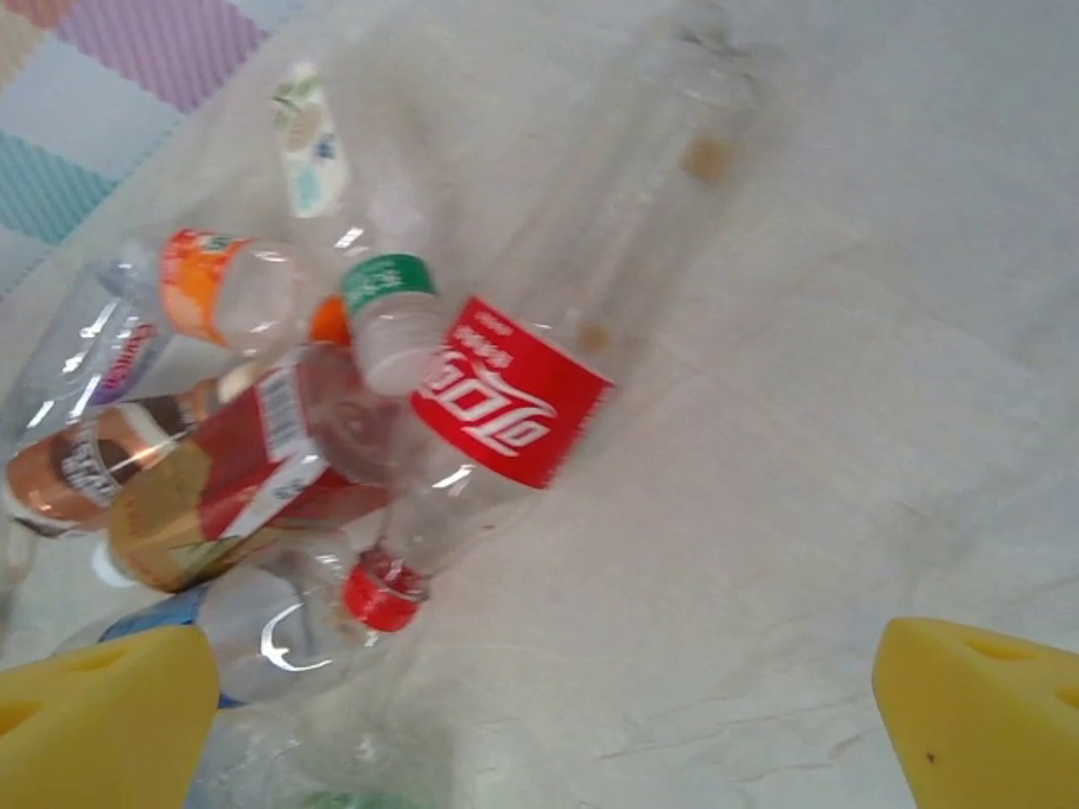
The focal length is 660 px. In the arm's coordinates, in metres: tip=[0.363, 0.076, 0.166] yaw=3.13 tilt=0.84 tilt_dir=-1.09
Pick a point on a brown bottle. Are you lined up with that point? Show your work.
Brown bottle: at (61, 484)
Going straight down, the gripper lands at: (752, 609)
Offset right in the image ≈ -0.327 m
Offset up in the image ≈ 0.061 m
Image right, in the arm's axes = (cos(yaw), sin(yaw)) = (cos(3.13), sin(3.13)) = (-1.000, 0.012)
Image up, in the arm's axes = (-sin(yaw), cos(yaw)) = (-0.012, -1.000)
Move = offset right × image right + offset up × image up = -0.327 × (-1.000, 0.012) + 0.061 × (-0.012, -1.000) = (0.326, -0.065) m
Target = tip + move = (0.363, 0.076) + (0.326, -0.065) = (0.689, 0.011) m
Distance to move = √(0.326² + (-0.065)²) = 0.332 m
Lined up (within 0.02 m)? 0.332 ≥ 0.02, so no
